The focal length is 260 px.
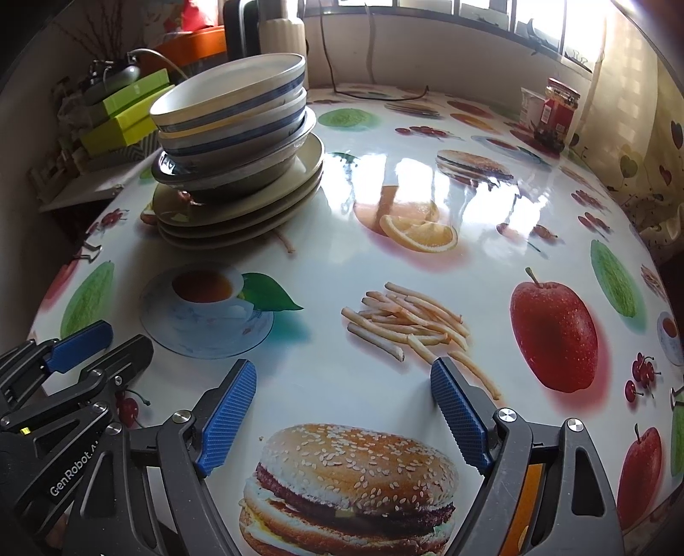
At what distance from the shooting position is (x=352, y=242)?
169mm

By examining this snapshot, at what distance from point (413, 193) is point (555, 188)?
20.7cm

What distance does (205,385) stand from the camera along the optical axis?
0.117 meters

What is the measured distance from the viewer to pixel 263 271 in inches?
6.22

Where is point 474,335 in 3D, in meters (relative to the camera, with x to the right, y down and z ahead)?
(0.072, 0.024, 0.128)

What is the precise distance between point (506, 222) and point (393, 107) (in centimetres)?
30.6

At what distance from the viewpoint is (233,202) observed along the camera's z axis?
15.4cm

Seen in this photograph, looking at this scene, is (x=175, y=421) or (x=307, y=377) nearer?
(x=175, y=421)

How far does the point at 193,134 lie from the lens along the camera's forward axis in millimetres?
110

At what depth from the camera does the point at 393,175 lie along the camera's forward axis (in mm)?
215

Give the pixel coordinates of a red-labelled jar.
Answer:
(560, 111)

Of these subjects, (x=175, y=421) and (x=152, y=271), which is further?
(x=152, y=271)

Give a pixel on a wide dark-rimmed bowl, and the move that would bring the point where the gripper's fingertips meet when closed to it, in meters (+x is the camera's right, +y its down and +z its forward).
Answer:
(222,180), offset (-0.070, -0.101, 0.003)

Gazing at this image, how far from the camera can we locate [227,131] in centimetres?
11.5

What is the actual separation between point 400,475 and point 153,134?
54.4 cm

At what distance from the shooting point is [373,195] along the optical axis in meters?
0.198

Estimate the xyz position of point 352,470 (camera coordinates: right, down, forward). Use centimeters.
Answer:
(0.5, 7.7, 9.4)

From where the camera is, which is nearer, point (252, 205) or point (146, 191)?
point (252, 205)

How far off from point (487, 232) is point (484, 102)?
0.552m
